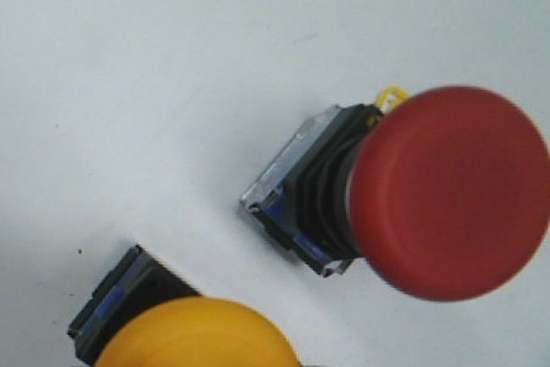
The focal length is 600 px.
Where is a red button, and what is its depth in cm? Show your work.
Position in the image: (452, 185)
Edges: (451, 87), (451, 299)
Size in the image = 299 - 87 = 212 px
Real size ~ 3.7 cm
Depth = focal length * real size / size in the image = 600 * 3.7 / 212 = 10.5 cm
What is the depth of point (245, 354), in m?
0.106
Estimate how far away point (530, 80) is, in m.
0.193
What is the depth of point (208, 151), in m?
0.175
